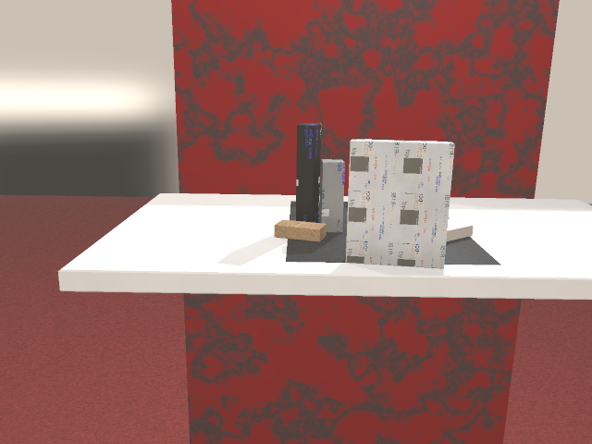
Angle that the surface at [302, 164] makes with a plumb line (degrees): 0
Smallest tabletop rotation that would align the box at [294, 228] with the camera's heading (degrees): 72
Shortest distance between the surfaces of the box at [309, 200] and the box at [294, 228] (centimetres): 2.6
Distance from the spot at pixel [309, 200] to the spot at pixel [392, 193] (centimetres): 21.1
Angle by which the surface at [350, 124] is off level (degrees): 90
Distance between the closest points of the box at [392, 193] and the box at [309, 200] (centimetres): 14.8
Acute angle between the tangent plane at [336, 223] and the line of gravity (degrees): 0
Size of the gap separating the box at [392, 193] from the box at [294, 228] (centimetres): 8.0
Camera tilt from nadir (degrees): 76
